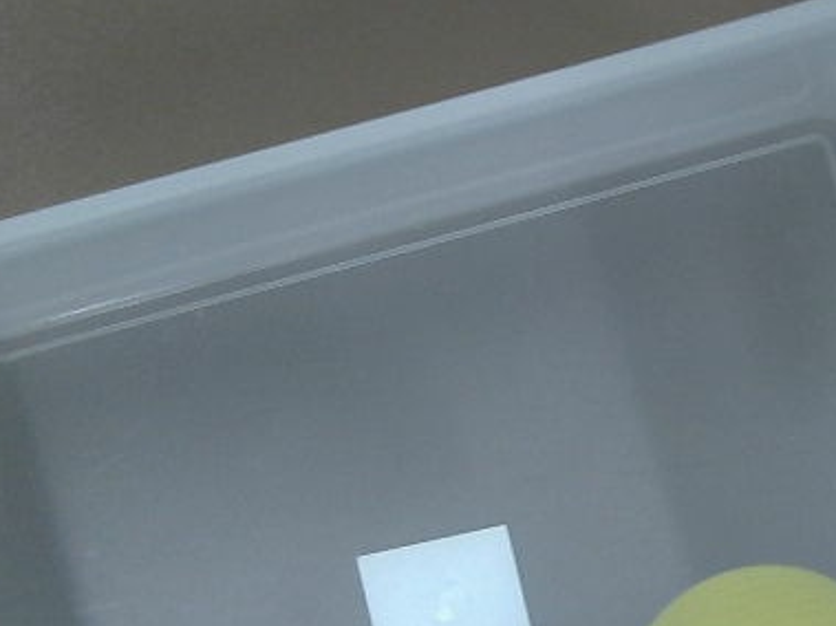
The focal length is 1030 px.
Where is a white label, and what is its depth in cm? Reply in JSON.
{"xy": [440, 600], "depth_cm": 30.3}
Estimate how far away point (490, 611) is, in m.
0.303
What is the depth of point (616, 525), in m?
0.304
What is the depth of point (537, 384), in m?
0.302
